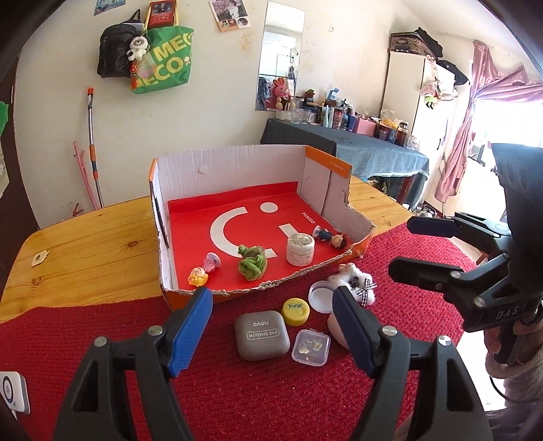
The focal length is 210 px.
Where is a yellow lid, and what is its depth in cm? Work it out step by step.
Position in the image: (296, 310)
Endpoints: (280, 312), (310, 312)
Apparent span = 310 - 280 = 30 px
True span: about 3.0 cm
Distance from the camera = focal length * true span / apparent span = 210 * 3.0 / 30 = 21.0 cm
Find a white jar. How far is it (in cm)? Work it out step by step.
Position in the image: (299, 250)
Endpoints: (286, 249), (314, 250)
Apparent span = sqrt((314 - 286)^2 + (250 - 249)^2) = 28 px
True span: about 3.5 cm
Distance from the camera = focal length * true span / apparent span = 210 * 3.5 / 28 = 26.2 cm
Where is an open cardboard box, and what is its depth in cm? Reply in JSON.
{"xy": [238, 162], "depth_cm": 34.2}
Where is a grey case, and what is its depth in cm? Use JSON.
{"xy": [261, 333], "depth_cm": 17.3}
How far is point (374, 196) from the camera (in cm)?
49.2
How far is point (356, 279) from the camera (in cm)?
24.2
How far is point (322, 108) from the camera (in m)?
1.21
